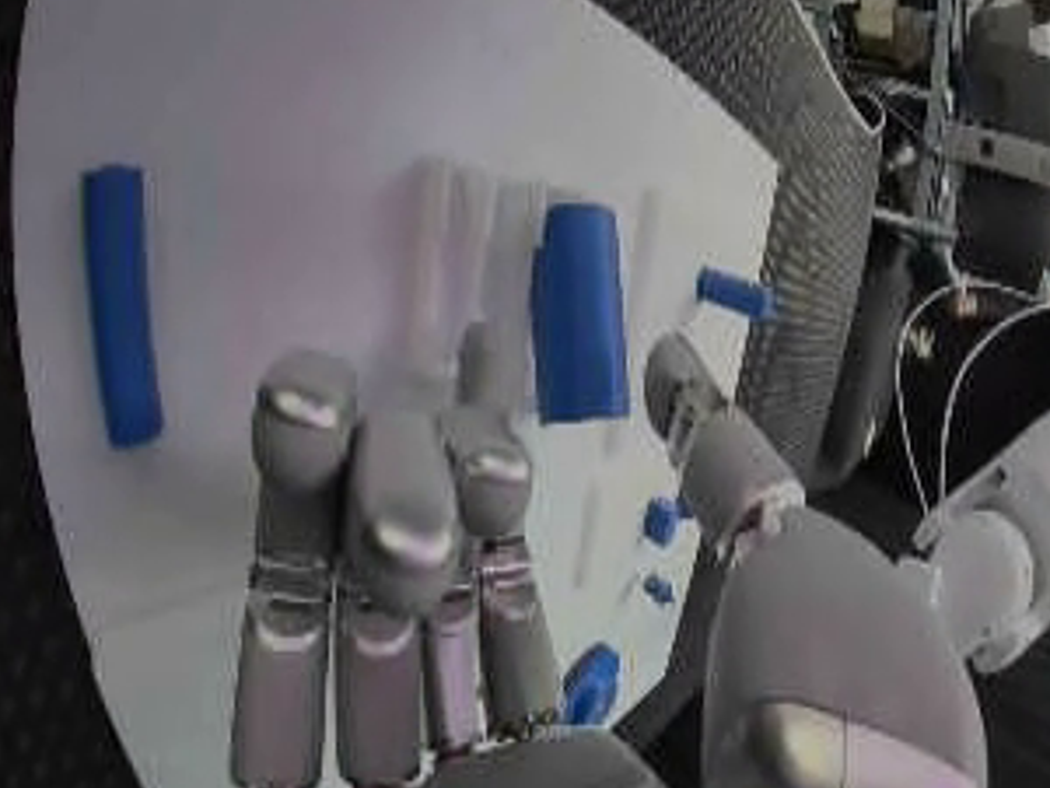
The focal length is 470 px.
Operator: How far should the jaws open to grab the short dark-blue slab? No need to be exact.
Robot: ~29 mm
